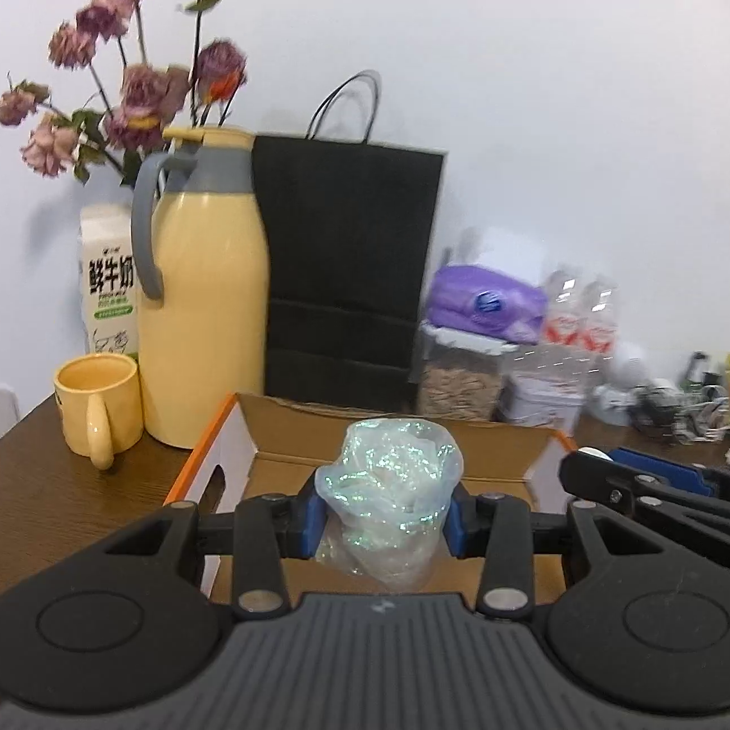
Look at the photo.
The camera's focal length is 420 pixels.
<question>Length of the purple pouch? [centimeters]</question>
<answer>13.4 cm.</answer>
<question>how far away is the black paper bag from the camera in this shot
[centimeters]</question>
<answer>44.8 cm.</answer>
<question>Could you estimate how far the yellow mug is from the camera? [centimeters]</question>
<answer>34.3 cm.</answer>
